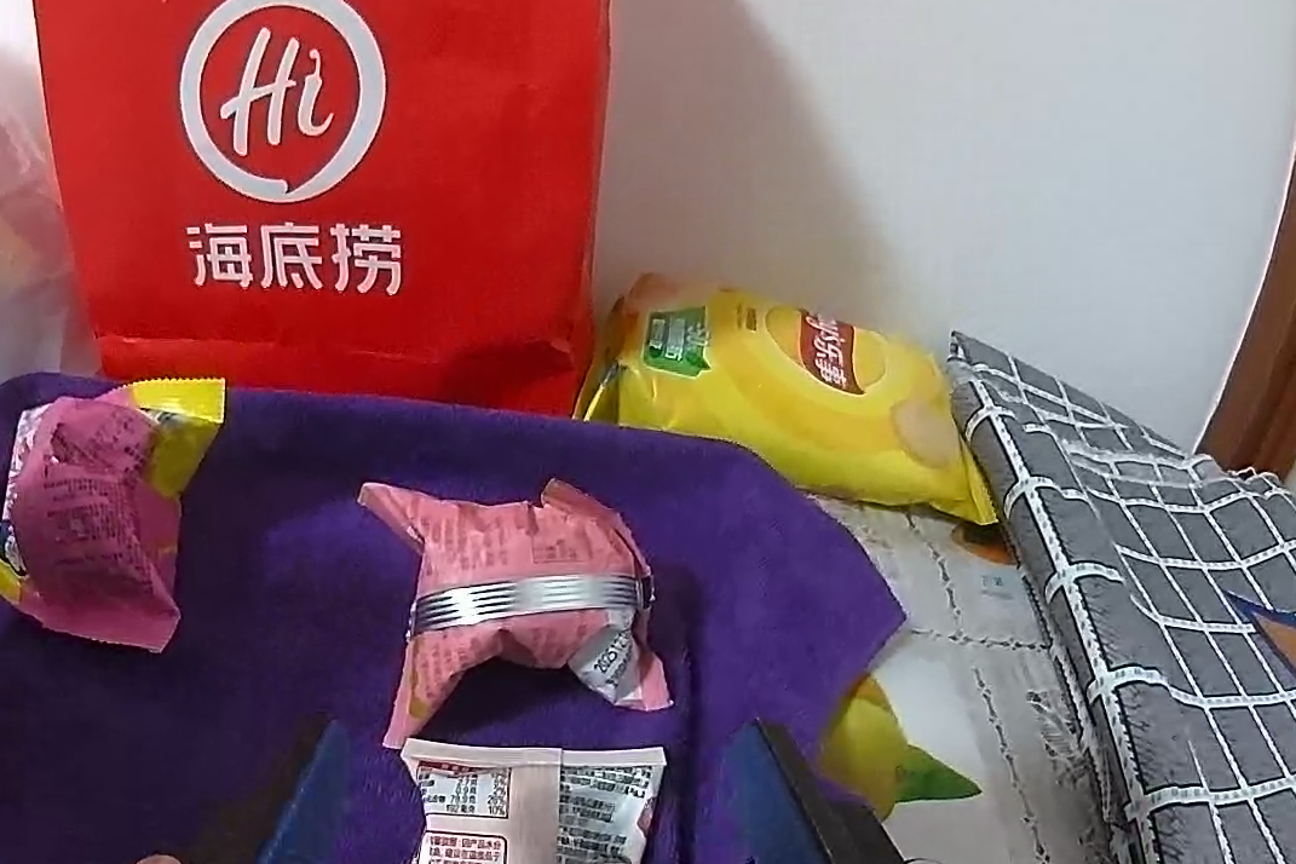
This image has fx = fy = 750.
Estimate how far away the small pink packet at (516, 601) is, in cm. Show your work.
True span ≈ 6.5 cm
Edge pixels: (413, 612), (650, 587)
Span in pixels = sqrt((650 - 413)^2 + (612 - 587)^2) = 238 px
Distance = focal length * true span / span in pixels = 750 * 6.5 / 238 = 20.5 cm
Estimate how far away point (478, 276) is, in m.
0.250
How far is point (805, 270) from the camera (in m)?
0.359
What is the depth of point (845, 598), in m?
0.229
